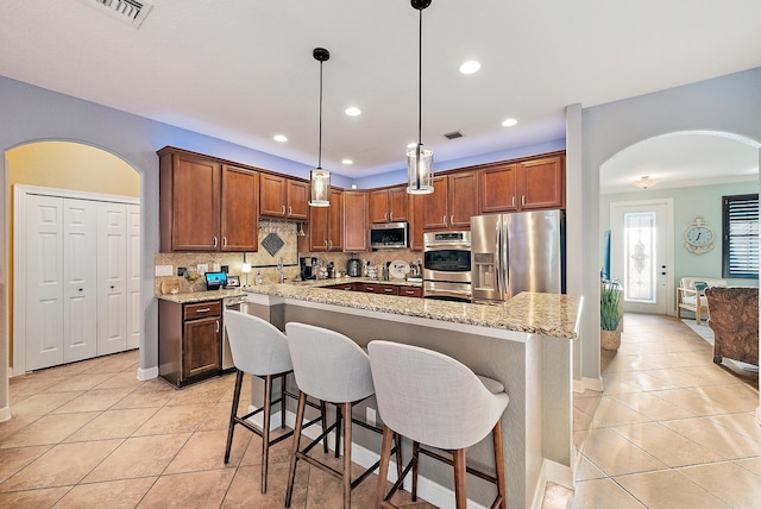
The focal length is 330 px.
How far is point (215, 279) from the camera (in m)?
3.938
